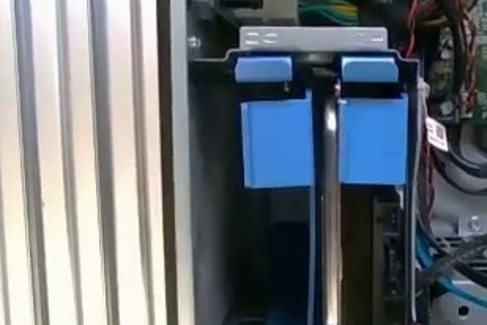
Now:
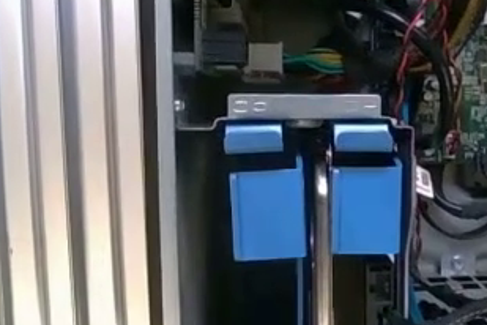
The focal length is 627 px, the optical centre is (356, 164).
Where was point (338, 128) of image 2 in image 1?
[345, 59]
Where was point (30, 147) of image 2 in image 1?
[62, 105]
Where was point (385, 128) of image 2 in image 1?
[391, 60]
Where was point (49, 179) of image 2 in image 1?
[79, 136]
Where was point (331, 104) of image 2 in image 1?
[340, 37]
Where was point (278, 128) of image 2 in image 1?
[287, 59]
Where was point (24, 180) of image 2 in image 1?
[56, 137]
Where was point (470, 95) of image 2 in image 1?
out of view
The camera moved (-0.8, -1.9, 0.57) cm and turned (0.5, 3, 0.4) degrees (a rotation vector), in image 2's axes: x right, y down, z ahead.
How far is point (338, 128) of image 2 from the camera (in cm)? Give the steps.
Same point in image 1: (345, 59)
Lens distortion: small
Without the rotation = (345, 59) rotated by (-0.5, -3, -0.4) degrees = (311, 65)
Shift in y = 65 − 128 = -63 px
Pixels from centre = 65 − 164 = -99 px
Depth = (focal length × move down − pixels from centre × move ahead) / shift = (627 × (-1.9) − (-99) × 0.57) / (-63) = (-1191.3 − (-56.43)) / (-63) = -1134.87 / (-63) = 18.0 cm
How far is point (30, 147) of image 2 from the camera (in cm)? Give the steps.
Same point in image 1: (62, 105)
Lens distortion: small
Without the rotation = (62, 105) rotated by (-0.5, -3, -0.4) degrees = (21, 111)
Shift in y = 111 − 147 = -36 px
Pixels from centre = 111 − 164 = -53 px
Depth = (focal length × move down − pixels from centre × move ahead) / shift = (627 × (-1.9) − (-53) × 0.57) / (-36) = (-1191.3 − (-30.21)) / (-36) = -1161.09 / (-36) = 32.3 cm
